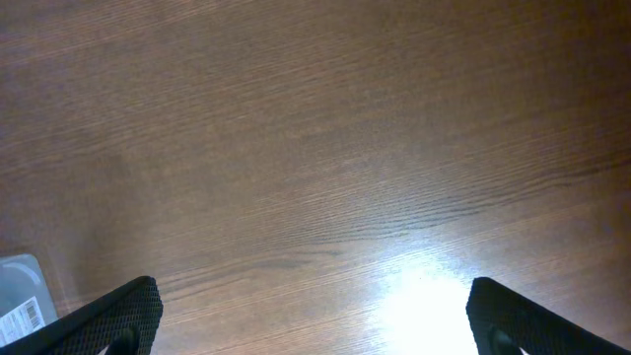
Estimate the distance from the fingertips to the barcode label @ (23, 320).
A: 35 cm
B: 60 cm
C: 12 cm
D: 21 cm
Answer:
A
